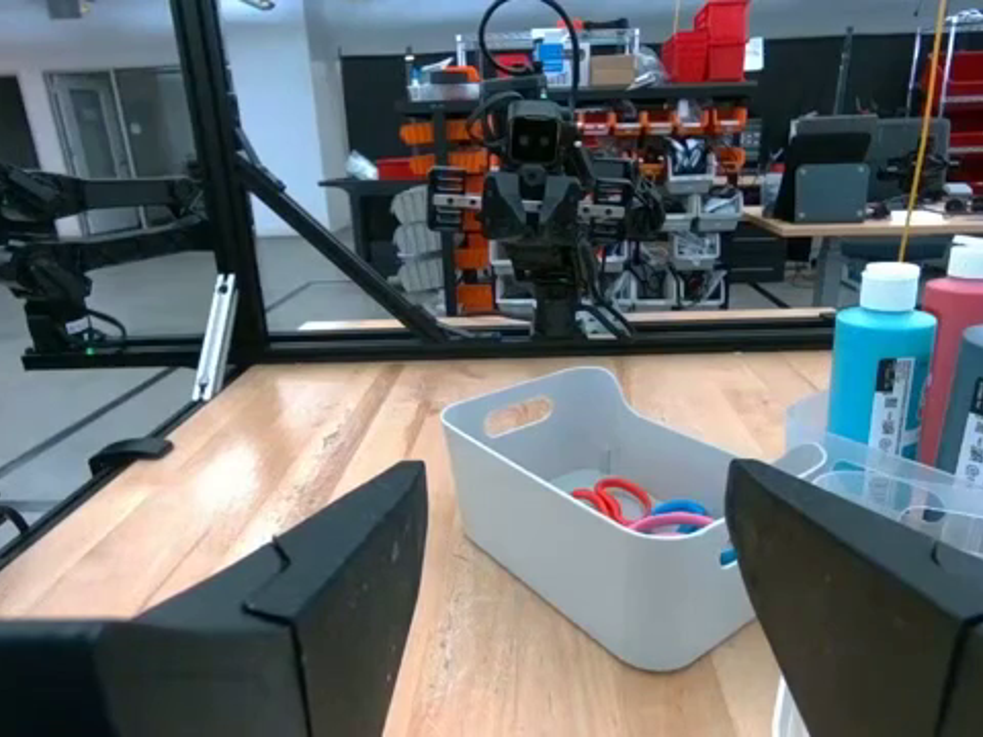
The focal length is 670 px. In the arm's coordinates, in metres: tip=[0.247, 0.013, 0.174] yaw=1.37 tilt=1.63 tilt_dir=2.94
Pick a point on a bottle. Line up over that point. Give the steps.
Bottle: pixel (883, 328)
Going straight down, the gripper lands: below the picture
Error right in the picture ≈ 0.181 m
Error up in the picture ≈ 0.239 m
Picture right, in the arm's axes = (cos(yaw), sin(yaw)) = (cos(1.37), sin(1.37)) = (0.199, 0.980)
Picture up, in the arm's axes = (-sin(yaw), cos(yaw)) = (-0.980, 0.199)
Move = error right · picture right + error up · picture up = 0.181 · (0.199, 0.980) + 0.239 · (-0.980, 0.199) = (-0.198, 0.225) m
Target = tip + move = (0.247, 0.013) + (-0.198, 0.225) = (0.049, 0.238) m
Length of the move = √((-0.198)² + 0.225²) = 0.300 m
Lined up before the move (within 0.02 m)? 0.300 ≥ 0.02, so no
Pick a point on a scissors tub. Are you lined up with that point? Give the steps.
Scissors tub: pixel (545, 437)
Going straight down, the gripper lands: below the picture
Error right in the picture ≈ 0.006 m
Error up in the picture ≈ 0.336 m
Picture right, in the arm's axes = (cos(yaw), sin(yaw)) = (cos(1.37), sin(1.37)) = (0.199, 0.980)
Picture up, in the arm's axes = (-sin(yaw), cos(yaw)) = (-0.980, 0.199)
Move = error right · picture right + error up · picture up = 0.006 · (0.199, 0.980) + 0.336 · (-0.980, 0.199) = (-0.328, 0.073) m
Target = tip + move = (0.247, 0.013) + (-0.328, 0.073) = (-0.081, 0.086) m
Length of the move = √((-0.328)² + 0.073²) = 0.336 m
Lined up (within 0.02 m)? 0.336 ≥ 0.02, so no
